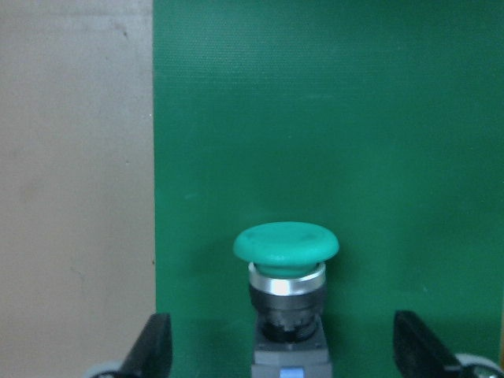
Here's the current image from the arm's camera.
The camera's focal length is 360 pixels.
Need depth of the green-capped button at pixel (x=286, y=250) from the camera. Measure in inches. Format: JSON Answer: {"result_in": 5.7}
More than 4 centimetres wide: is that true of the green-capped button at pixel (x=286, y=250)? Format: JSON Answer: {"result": false}
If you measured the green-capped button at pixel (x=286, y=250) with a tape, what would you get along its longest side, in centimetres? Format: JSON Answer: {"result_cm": 4.3}
